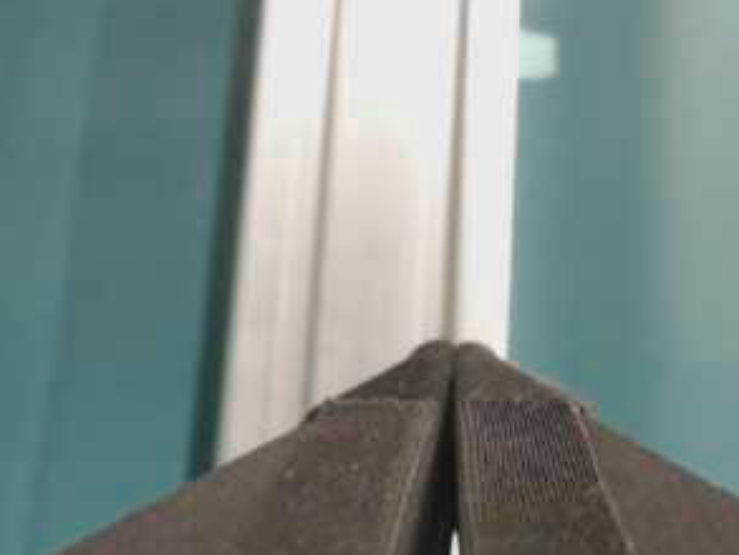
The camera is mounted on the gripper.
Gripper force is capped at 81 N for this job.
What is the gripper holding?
Nothing that can be seen.

In three-dimensional space, how far apart are the spot at (180, 147) and the rail @ (382, 94)?
50 mm

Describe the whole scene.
Two dark gripper fingers come up from the bottom of the photo with their tips close together. Behind them is a long, pale strip with grooves running along it, with blurry blue-green surfaces on both sides.

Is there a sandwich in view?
No, there isn't.

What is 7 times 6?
42

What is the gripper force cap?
81 N

Between the spot at (76, 417) and the spot at (493, 271), how far is it?
101 mm

